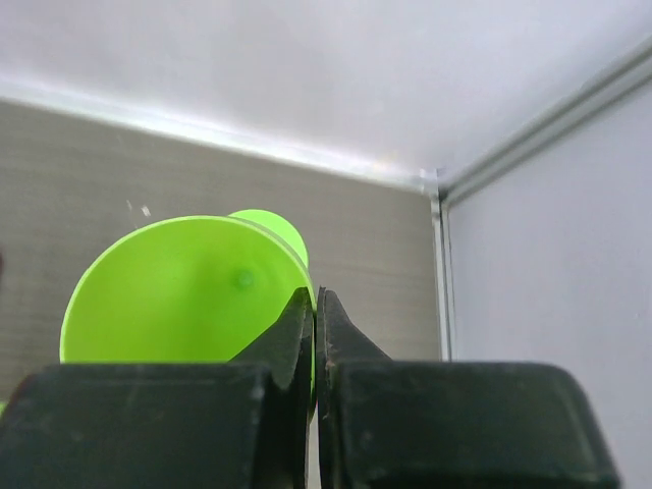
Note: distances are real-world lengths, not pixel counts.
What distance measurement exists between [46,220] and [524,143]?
570 millimetres

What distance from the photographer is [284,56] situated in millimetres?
415

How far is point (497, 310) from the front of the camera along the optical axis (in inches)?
21.03

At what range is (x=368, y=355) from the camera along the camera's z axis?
0.09 meters

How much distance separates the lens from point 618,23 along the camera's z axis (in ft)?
1.19

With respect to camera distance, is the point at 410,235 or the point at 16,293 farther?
the point at 410,235

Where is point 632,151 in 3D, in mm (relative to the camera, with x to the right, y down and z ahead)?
(312, -98, 396)

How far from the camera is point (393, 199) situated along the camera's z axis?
23.23 inches

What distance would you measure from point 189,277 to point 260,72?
346mm

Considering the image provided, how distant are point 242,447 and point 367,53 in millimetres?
435

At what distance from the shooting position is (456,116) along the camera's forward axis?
49.1 cm

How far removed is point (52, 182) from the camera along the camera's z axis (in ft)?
1.43

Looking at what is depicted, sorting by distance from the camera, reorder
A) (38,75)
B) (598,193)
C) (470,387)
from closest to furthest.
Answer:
(470,387), (598,193), (38,75)

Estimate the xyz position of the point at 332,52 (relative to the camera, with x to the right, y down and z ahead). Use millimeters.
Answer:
(12, -201, 406)

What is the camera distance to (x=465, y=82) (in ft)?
1.43

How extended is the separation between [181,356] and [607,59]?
0.48 m

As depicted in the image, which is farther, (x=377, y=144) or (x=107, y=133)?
(x=377, y=144)
